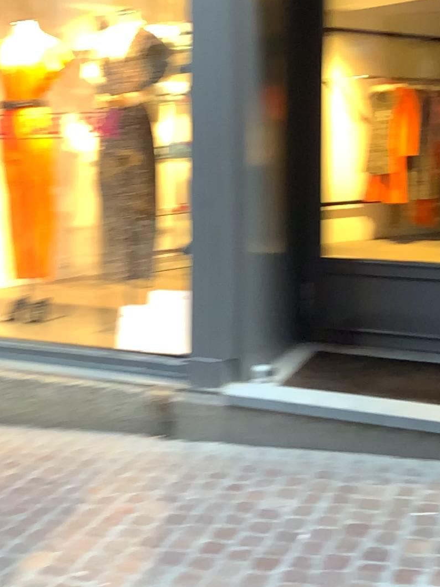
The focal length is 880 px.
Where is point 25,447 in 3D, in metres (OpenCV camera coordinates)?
(-0.89, 0.70, 4.10)

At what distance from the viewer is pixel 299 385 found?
4.03 m

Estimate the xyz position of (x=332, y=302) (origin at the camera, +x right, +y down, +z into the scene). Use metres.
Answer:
(0.62, 0.05, 4.87)

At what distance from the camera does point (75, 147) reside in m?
4.76

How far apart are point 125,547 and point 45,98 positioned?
8.61ft

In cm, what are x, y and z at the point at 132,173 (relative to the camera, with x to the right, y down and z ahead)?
(-47, -64, 469)

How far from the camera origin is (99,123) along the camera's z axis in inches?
183

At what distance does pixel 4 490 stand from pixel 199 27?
2121 mm

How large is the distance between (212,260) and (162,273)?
830 millimetres

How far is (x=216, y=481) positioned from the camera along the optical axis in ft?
11.8

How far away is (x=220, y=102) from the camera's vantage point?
3.86m

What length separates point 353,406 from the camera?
3749mm

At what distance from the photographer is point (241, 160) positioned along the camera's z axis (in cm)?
394

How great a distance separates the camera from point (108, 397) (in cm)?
431

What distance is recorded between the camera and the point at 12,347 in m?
4.78
